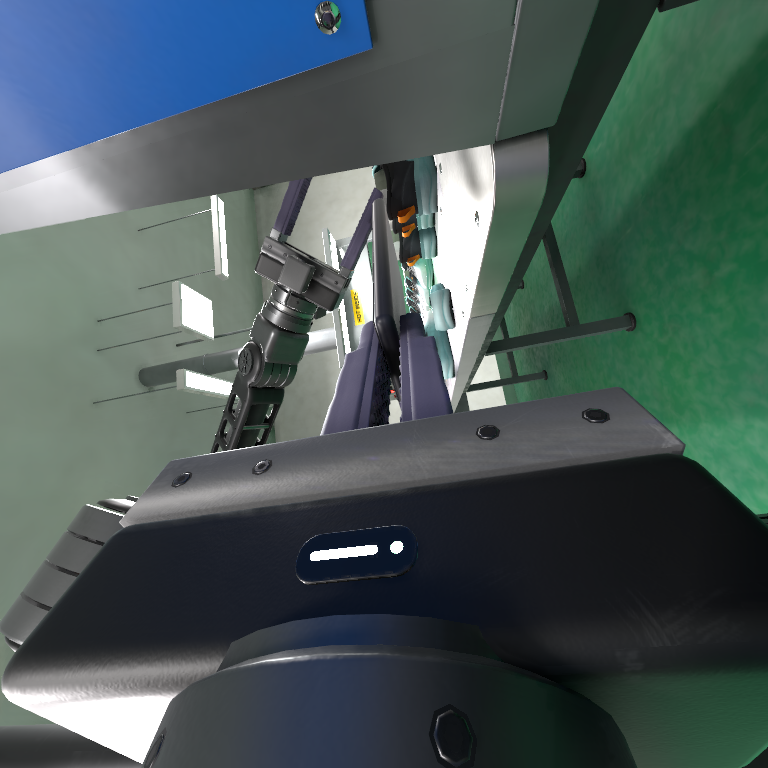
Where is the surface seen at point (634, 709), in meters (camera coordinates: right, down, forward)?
(0.031, 0.040, 0.040)

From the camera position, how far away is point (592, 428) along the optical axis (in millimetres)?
62

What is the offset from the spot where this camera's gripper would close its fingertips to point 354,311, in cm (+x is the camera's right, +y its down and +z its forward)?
(-16.0, -35.1, 153.4)

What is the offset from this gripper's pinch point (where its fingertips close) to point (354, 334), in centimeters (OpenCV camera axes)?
(-15.8, -22.8, 151.4)

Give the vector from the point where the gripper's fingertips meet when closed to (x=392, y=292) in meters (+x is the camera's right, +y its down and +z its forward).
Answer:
(-0.002, -0.018, -0.023)

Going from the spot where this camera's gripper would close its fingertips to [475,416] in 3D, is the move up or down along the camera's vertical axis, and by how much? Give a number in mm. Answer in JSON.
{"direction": "down", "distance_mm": 33}

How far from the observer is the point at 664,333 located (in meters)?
1.197

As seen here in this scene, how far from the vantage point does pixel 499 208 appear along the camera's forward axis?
0.742ft

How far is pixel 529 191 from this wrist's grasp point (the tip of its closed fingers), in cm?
13.8

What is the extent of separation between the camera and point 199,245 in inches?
125.36

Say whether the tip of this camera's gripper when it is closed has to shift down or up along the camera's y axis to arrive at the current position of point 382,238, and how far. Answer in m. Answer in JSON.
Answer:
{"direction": "up", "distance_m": 0.059}

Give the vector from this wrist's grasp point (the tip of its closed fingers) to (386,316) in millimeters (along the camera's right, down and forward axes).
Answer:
(-5, -3, -43)

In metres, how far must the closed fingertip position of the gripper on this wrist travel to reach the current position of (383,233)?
0.067

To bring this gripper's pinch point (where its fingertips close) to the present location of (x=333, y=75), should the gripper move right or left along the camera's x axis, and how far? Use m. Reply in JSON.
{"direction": "left", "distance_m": 0.029}

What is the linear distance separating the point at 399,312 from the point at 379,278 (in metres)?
0.027

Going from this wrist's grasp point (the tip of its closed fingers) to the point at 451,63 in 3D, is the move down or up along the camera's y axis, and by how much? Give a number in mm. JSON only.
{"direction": "up", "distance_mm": 120}

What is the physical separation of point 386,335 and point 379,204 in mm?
136

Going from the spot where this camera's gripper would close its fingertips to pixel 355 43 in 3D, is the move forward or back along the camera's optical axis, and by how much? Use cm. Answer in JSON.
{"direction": "back", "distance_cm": 4.9}

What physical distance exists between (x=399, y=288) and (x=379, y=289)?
77 mm

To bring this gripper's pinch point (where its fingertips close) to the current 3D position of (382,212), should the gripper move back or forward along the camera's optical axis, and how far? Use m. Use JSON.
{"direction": "forward", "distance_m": 0.039}
